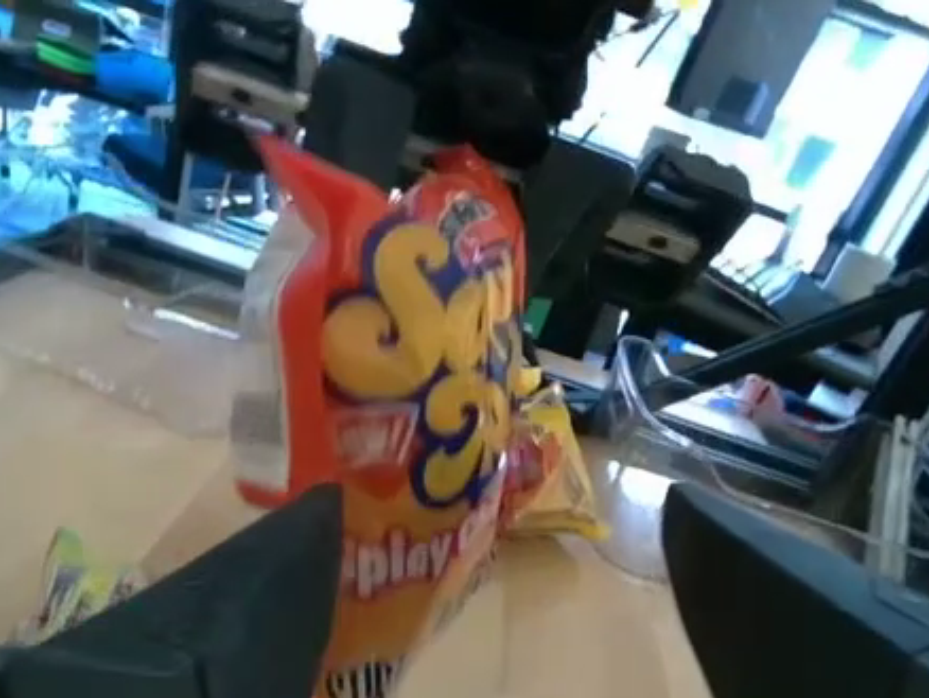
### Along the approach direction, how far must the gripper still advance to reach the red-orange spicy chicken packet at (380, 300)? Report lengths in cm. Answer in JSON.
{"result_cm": 1.8}

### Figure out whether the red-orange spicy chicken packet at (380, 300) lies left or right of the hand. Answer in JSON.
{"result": "left"}

